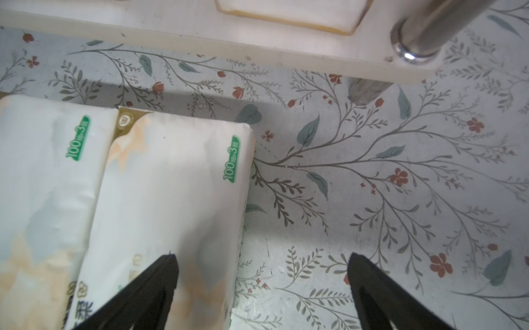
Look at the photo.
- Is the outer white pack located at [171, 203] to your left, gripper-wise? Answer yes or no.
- Yes.
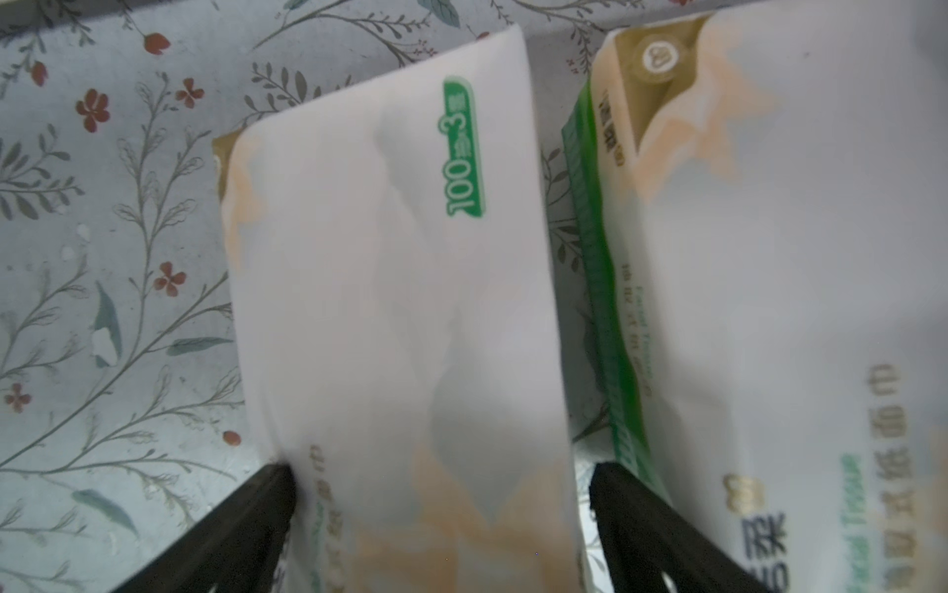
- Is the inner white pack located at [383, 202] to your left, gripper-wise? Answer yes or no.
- Yes.
